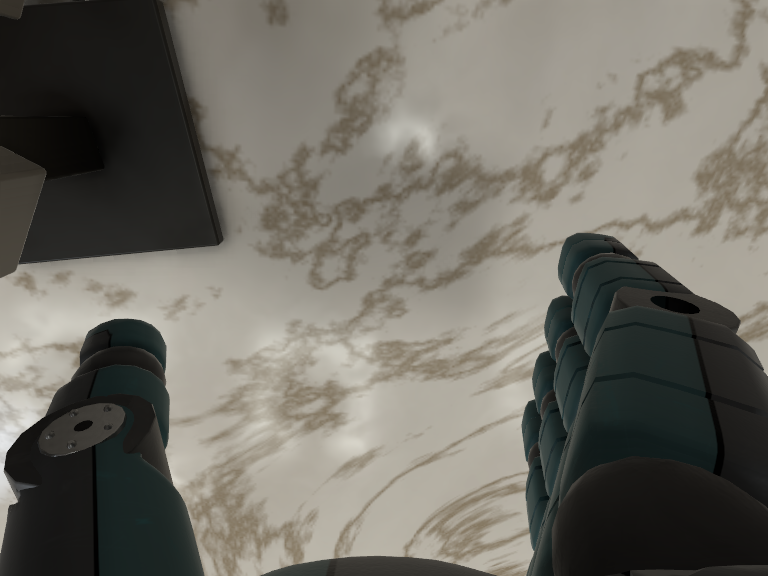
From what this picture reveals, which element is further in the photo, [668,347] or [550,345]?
[550,345]

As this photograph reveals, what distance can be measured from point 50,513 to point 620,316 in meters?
0.126

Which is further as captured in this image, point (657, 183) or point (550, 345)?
point (657, 183)

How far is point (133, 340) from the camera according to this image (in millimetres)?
147

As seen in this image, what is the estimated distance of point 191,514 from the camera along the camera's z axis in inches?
14.90

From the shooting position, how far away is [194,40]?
224mm

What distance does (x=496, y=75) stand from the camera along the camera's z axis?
242mm

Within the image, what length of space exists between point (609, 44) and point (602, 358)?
25.4 cm

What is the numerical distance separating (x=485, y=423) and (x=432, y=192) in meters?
0.219

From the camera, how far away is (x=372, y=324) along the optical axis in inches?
12.09

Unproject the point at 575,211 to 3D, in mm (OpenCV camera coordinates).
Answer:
(139, -56, 281)

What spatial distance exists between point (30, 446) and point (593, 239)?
0.605 ft

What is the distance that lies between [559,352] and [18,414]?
1.359 ft

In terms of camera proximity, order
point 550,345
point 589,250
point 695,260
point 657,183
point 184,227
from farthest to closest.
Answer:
point 695,260 → point 657,183 → point 184,227 → point 550,345 → point 589,250

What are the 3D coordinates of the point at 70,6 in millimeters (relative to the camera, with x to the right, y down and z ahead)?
(-166, -149, 205)

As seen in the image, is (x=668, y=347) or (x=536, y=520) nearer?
(x=668, y=347)

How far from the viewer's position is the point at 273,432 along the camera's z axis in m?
0.344

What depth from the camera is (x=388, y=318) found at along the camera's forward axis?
1.003ft

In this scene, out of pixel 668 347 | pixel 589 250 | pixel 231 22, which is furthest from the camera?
pixel 231 22

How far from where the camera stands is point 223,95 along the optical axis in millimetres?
237

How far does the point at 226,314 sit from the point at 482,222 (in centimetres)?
20.4

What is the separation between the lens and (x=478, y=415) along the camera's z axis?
352 mm

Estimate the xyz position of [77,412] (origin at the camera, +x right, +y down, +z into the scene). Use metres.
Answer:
(-0.081, 0.033, 0.103)
